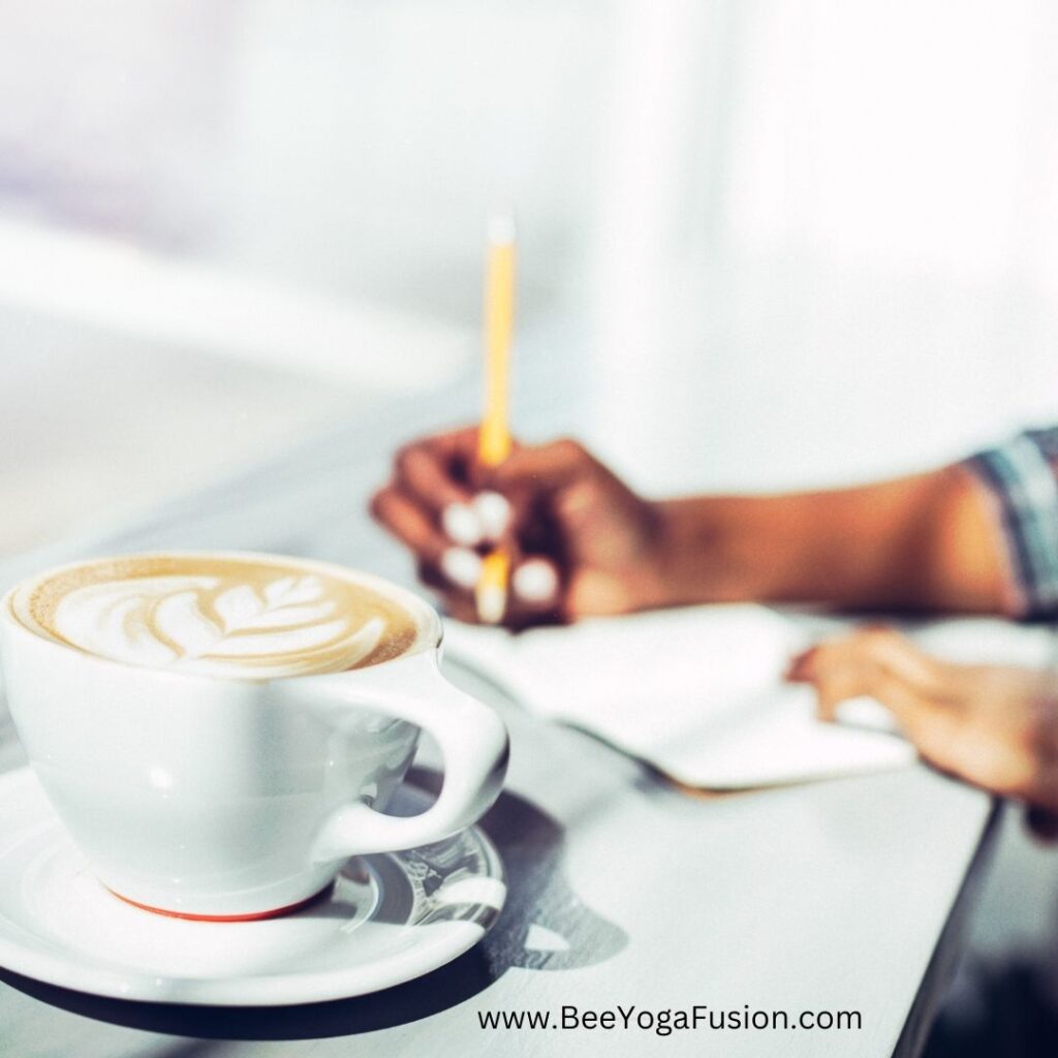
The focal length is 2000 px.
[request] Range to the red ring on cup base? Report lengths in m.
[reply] about 0.494 m
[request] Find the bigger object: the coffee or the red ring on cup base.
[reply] the coffee
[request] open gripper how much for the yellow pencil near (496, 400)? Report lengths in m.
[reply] about 0.008 m
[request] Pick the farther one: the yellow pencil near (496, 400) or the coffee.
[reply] the yellow pencil
